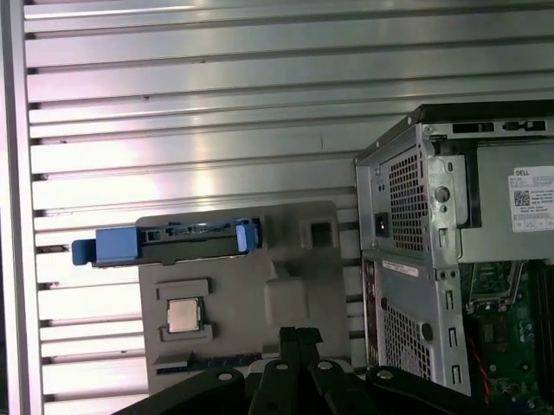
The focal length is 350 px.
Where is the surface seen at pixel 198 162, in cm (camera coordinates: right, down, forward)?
(-8.5, -5.4, 38.1)

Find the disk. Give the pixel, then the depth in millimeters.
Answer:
[174, 243], 221 millimeters

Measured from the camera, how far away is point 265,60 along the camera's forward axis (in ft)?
1.269

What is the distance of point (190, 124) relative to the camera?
1.254ft

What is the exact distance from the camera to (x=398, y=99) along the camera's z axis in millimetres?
388

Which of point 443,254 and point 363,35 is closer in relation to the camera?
point 443,254

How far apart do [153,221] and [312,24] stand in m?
0.285

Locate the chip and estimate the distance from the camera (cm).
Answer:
[183, 316], 35.5 cm

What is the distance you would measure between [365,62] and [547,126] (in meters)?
0.219

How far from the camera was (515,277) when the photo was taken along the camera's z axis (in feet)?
1.141

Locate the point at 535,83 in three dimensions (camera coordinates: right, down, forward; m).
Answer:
(0.302, -0.149, 0.393)

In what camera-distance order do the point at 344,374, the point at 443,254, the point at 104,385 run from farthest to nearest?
the point at 104,385 → the point at 443,254 → the point at 344,374

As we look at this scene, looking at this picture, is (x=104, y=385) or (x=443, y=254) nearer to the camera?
(x=443, y=254)

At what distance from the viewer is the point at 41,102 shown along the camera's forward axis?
38.0cm

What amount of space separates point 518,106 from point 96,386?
45.8 cm

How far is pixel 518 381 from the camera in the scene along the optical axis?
360 mm

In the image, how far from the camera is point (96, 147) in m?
0.379

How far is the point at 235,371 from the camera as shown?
0.360ft

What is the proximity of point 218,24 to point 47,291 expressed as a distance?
35.3 centimetres

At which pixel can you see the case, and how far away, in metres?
(415, 260), 0.244 metres
